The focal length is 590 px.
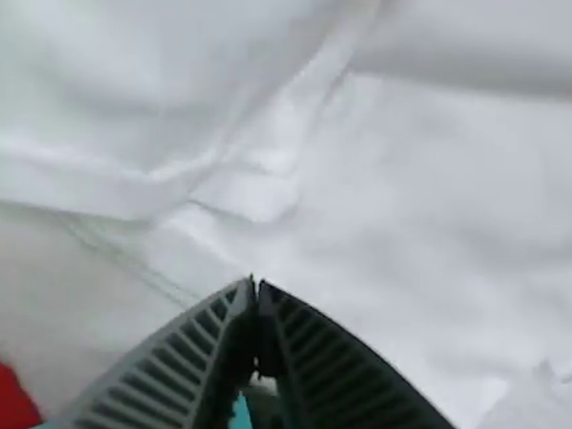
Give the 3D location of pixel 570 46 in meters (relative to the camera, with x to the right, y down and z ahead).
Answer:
(0.075, -0.044, 0.155)

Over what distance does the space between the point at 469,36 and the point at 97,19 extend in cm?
9.7

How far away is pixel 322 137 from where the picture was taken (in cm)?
16.7

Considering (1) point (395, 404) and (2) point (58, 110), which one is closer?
(1) point (395, 404)

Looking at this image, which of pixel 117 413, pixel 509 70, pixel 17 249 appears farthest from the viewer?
pixel 17 249

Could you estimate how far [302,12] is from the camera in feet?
0.496

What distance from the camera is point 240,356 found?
0.376ft

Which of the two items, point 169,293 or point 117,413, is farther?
point 169,293

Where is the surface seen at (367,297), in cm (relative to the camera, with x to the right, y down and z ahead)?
(2.6, 2.6, 18.8)

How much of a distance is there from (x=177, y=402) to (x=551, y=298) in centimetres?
13.8

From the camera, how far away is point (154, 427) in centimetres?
8.9

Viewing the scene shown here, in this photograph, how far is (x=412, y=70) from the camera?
15.9cm

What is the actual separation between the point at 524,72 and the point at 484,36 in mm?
15

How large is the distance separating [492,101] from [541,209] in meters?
0.037

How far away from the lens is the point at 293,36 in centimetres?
15.4

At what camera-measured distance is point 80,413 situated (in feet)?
0.296

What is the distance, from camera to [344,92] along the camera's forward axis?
0.532ft

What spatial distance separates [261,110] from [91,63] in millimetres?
47

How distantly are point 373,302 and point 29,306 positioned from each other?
10.9cm

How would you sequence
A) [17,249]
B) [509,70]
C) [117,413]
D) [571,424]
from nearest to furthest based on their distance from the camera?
1. [117,413]
2. [509,70]
3. [17,249]
4. [571,424]

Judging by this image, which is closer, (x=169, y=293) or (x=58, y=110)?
(x=58, y=110)

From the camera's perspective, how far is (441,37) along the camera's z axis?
0.507 feet

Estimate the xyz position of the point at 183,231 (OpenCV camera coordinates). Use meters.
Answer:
(-0.031, 0.005, 0.179)
